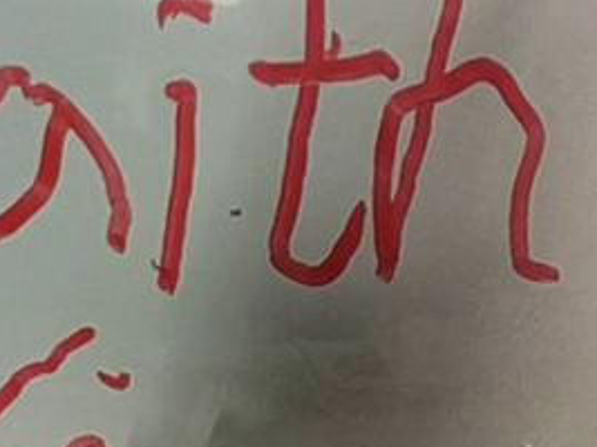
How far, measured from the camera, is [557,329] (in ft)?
0.384

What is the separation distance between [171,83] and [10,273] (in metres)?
0.041

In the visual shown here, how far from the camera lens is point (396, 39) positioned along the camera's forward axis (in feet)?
0.323

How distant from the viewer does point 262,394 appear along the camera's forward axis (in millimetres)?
122

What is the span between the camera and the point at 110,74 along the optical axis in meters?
0.100

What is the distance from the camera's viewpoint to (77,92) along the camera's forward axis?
0.332ft

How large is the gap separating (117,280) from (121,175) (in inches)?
0.68

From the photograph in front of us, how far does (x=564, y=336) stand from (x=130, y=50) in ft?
0.259

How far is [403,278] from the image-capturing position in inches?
4.45

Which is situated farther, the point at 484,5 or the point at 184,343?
the point at 184,343

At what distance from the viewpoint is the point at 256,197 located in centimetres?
10.8

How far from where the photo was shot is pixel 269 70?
0.100 m

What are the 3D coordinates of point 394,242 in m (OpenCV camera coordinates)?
(0.014, 0.003, 0.111)

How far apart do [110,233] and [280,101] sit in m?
0.032

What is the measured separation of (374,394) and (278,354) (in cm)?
1.7

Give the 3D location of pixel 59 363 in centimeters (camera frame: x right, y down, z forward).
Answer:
(-3.8, 2.3, 12.1)

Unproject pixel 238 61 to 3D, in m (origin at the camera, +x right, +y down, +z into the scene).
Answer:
(-0.008, -0.021, 0.100)

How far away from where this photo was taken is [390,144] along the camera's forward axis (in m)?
0.104

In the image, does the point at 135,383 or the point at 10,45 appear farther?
the point at 135,383
